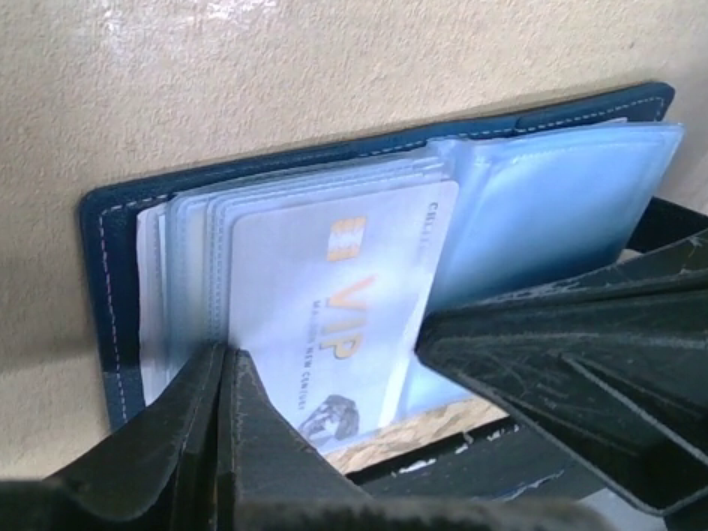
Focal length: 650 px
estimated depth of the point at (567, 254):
20 cm
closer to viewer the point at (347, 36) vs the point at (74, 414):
the point at (347, 36)
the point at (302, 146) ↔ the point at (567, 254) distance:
10 cm
